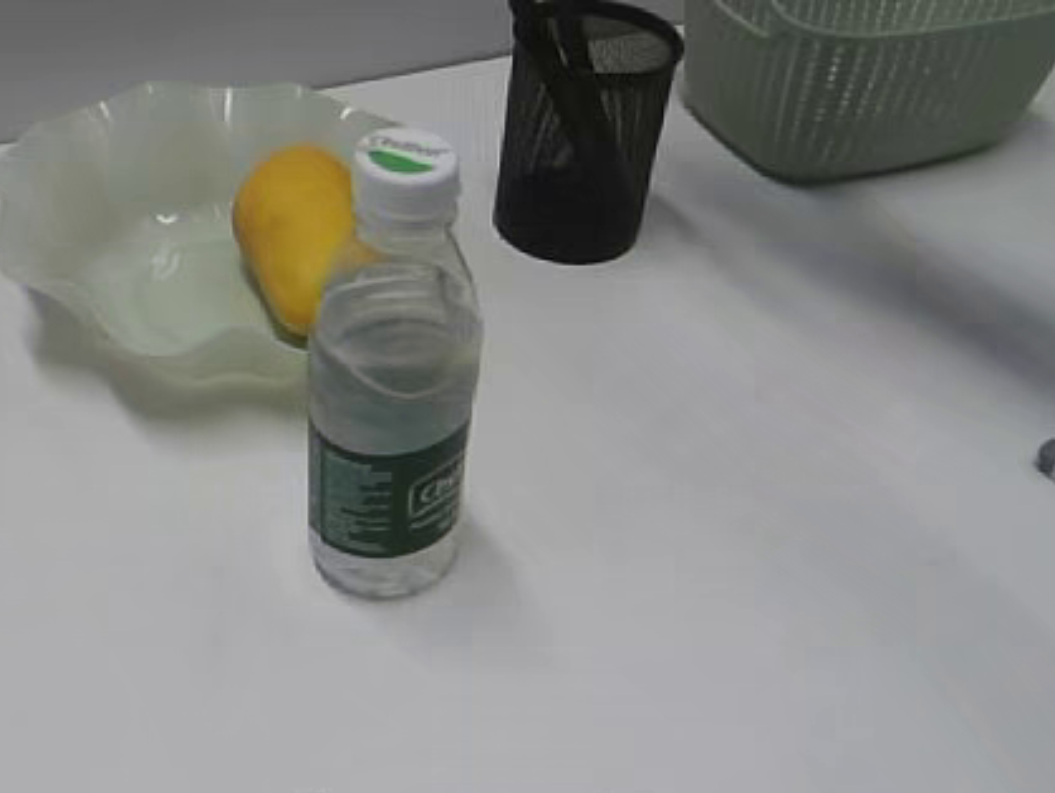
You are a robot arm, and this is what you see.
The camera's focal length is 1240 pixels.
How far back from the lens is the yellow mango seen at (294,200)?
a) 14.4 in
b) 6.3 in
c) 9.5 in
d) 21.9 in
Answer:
d
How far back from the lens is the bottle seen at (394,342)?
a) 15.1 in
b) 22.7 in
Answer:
a
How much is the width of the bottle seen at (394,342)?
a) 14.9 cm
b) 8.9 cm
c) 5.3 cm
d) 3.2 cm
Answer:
c
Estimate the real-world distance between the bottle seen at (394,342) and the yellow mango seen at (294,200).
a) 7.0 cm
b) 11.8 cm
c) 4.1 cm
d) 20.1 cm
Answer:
d
